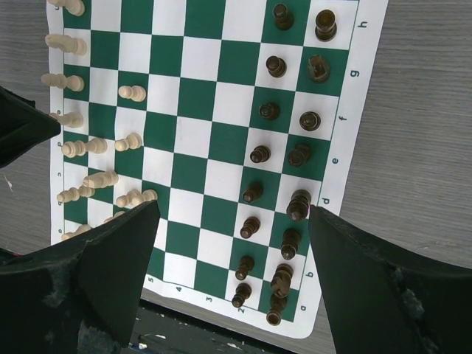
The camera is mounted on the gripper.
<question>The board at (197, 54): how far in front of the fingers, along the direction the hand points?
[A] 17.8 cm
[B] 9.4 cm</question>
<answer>A</answer>
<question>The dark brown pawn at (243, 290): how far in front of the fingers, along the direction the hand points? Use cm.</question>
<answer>1.5 cm</answer>
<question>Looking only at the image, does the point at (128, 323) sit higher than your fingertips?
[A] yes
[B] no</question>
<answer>B</answer>
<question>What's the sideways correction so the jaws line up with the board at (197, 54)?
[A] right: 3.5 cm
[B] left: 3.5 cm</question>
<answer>B</answer>
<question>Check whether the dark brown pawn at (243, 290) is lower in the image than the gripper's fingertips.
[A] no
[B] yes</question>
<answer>B</answer>
